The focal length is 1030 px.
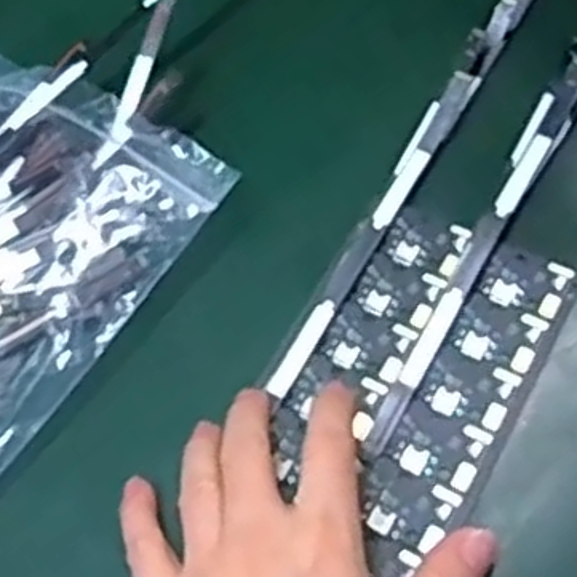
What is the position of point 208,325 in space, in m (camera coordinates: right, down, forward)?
(-0.028, 0.013, 0.366)

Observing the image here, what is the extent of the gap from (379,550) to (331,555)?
0.041 metres

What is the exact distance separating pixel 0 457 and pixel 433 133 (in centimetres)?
19.2

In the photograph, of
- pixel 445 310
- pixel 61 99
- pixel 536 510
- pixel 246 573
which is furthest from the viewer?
pixel 61 99

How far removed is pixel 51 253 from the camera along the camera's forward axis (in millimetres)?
364

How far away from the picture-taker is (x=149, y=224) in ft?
1.179

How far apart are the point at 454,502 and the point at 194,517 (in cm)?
7.9

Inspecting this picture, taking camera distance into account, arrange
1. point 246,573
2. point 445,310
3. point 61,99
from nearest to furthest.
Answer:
point 246,573 < point 445,310 < point 61,99

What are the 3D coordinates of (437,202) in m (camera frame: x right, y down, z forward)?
(0.053, -0.031, 0.373)

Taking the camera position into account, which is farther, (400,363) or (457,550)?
(400,363)

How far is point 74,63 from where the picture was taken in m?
0.397

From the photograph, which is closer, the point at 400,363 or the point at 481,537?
the point at 481,537

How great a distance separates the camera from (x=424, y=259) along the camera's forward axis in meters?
0.364

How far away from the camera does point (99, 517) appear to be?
326mm

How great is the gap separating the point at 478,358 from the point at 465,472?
0.039 metres

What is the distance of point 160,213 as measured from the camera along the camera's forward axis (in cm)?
35.9

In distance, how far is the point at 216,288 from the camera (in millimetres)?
373

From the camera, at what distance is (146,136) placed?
371mm

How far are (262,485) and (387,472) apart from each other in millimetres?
47

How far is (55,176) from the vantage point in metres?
0.371

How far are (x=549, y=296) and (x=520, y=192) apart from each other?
0.136 feet

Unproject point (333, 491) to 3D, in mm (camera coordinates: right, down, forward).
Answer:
(12, 55, 289)

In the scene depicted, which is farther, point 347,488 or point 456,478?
point 456,478
